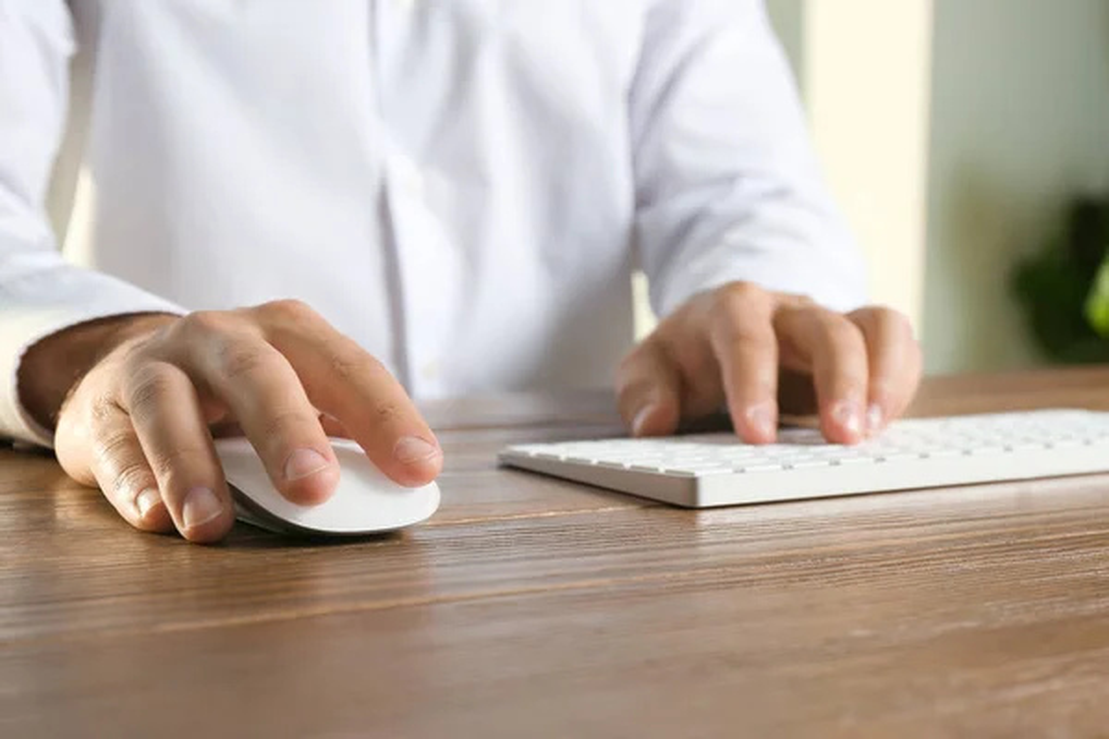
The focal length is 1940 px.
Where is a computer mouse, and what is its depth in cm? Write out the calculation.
Position in the image: (339, 510)
Edge pixels: (228, 483), (437, 508)
Span in pixels = sqrt((437 - 228)^2 + (508 - 483)^2) = 210 px
Actual span ≈ 8.0 cm
Distance from the camera = focal length * actual span / span in pixels = 1940 * 8.0 / 210 = 73.9 cm
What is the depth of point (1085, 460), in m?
0.877
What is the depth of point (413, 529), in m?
0.755
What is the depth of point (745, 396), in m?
0.943
